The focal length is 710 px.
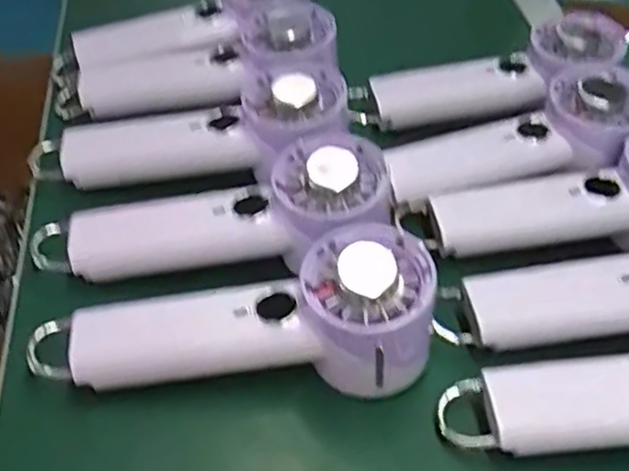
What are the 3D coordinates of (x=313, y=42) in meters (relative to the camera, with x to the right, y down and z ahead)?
(-0.001, -0.128, 0.469)

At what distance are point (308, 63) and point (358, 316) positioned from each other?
0.630 ft

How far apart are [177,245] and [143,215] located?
24 millimetres

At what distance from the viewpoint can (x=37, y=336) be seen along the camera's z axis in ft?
1.132

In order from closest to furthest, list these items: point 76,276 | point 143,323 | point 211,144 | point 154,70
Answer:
point 143,323, point 76,276, point 211,144, point 154,70

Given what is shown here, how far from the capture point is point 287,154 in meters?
0.389

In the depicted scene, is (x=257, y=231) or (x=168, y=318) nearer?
(x=168, y=318)

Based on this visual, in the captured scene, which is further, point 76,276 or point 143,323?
point 76,276

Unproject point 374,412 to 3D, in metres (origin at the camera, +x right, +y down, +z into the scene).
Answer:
(0.030, 0.088, 0.352)

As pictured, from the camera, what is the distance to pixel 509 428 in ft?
1.077

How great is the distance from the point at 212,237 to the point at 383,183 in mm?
97

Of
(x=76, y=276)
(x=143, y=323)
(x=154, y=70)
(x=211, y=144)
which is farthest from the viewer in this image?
(x=154, y=70)

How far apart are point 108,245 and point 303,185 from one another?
110 mm

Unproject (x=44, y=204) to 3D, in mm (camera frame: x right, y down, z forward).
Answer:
(-165, -19, 429)

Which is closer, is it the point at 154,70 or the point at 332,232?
the point at 332,232

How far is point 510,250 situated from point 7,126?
868 millimetres

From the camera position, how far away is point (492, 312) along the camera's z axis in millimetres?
368

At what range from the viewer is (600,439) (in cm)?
33.0

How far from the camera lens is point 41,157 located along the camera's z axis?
0.436m

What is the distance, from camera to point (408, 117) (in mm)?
491

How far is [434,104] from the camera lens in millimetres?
490

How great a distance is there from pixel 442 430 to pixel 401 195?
14.8 centimetres

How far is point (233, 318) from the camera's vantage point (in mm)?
335
